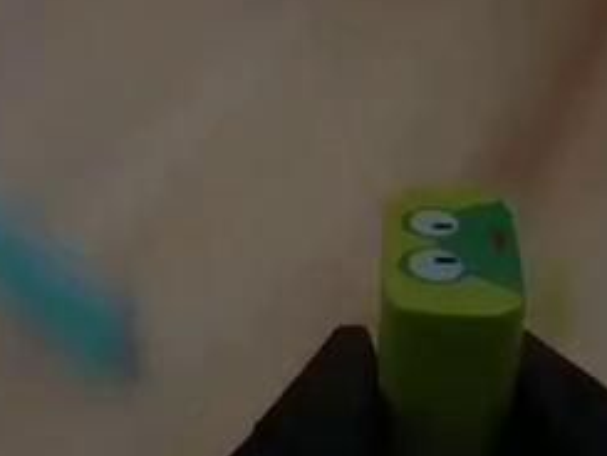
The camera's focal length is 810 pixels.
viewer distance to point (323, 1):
34.9 cm
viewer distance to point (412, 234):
9.2 cm
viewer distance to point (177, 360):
27.4 cm
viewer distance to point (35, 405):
26.7 cm
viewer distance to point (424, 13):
34.6 cm
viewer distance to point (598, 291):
28.6 cm
